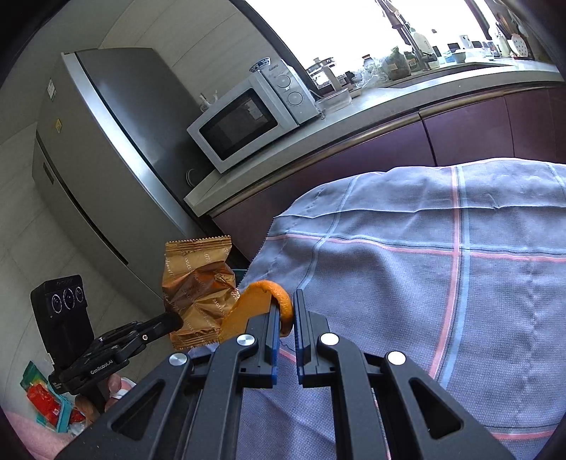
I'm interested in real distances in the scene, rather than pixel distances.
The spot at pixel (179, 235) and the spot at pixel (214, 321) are 567 millimeters apart.
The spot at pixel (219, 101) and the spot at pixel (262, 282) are 762 millimeters apart.
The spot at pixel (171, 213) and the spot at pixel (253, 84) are 503 millimeters apart.
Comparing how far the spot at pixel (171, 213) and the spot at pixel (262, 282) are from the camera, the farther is the spot at pixel (171, 213).
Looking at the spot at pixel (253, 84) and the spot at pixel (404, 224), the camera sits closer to the spot at pixel (404, 224).
